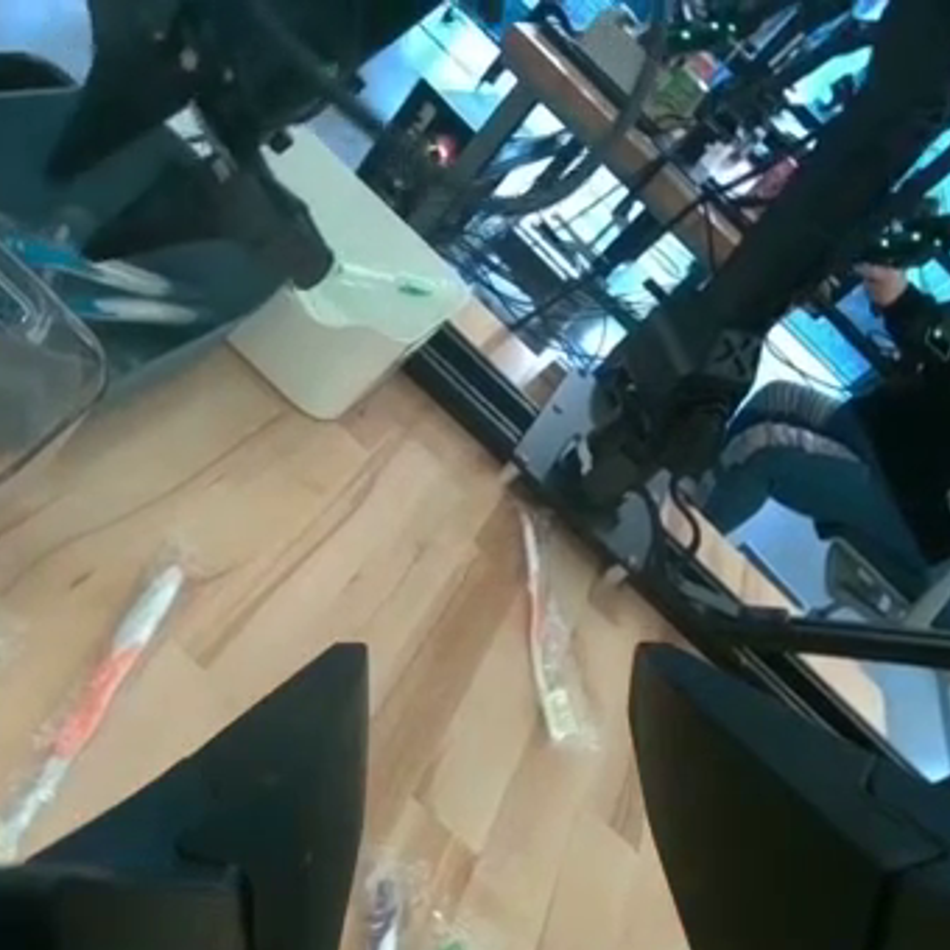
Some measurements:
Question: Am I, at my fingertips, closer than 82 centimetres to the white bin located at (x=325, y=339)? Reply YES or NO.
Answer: YES

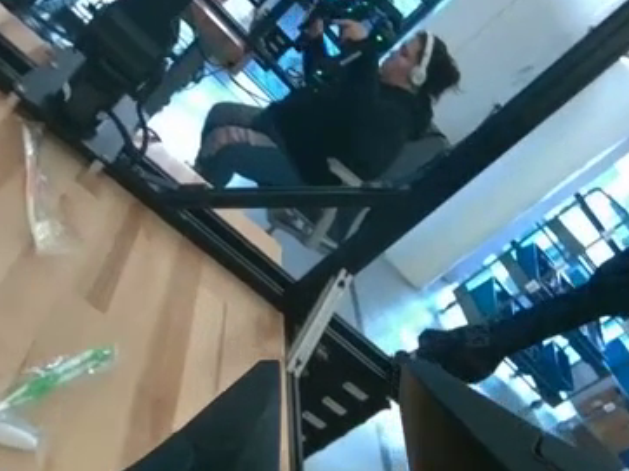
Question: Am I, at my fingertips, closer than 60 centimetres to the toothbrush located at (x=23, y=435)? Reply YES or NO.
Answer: YES

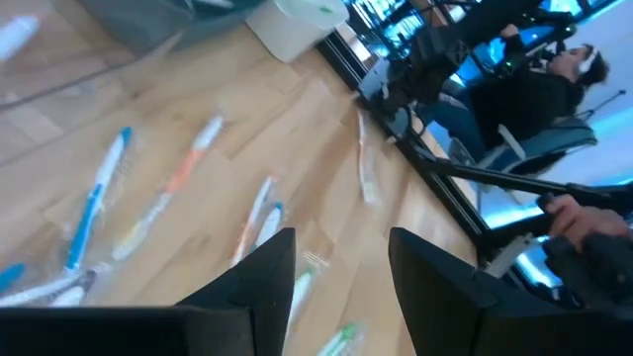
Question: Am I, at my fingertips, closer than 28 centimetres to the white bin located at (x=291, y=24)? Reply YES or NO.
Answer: NO

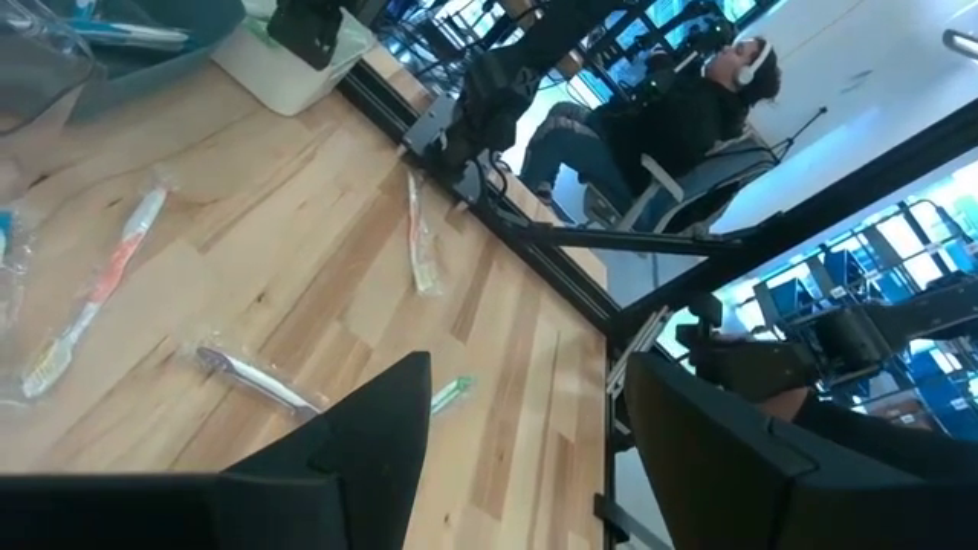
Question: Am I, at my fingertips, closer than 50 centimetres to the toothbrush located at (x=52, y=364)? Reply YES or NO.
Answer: YES

